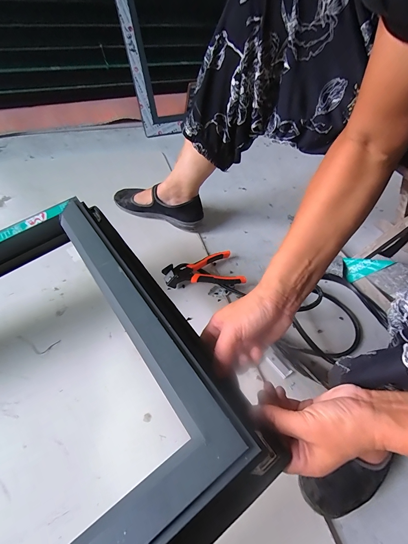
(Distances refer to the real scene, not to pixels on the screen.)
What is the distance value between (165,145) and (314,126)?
74.9 centimetres

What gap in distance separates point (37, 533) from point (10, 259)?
359 mm

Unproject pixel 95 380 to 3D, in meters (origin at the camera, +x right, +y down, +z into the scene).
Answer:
(-0.178, 0.178, 0.437)

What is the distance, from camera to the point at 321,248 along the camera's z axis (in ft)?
1.011

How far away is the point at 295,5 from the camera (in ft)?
1.036

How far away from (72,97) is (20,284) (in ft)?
3.285

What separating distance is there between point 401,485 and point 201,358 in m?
0.346

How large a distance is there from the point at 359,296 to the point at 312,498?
388 mm

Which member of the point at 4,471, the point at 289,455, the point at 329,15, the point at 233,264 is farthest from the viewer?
the point at 233,264

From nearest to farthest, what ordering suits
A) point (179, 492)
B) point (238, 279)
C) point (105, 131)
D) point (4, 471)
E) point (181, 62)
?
point (179, 492)
point (4, 471)
point (238, 279)
point (105, 131)
point (181, 62)

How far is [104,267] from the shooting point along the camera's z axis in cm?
33.9

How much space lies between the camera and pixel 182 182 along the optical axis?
592 mm

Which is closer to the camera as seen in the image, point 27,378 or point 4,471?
point 4,471

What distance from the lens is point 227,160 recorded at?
52.4 centimetres

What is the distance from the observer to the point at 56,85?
109.8cm

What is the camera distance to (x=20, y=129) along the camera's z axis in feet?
3.709

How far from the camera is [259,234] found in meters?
0.706

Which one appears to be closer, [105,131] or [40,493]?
[40,493]

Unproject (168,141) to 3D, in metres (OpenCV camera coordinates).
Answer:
(-0.139, -0.509, 1.039)

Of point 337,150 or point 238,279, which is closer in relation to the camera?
point 337,150

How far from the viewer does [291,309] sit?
30.5 cm

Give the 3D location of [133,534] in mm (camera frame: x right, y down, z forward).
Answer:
(-51, 190, 193)

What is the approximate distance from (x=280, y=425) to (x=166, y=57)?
141.4cm
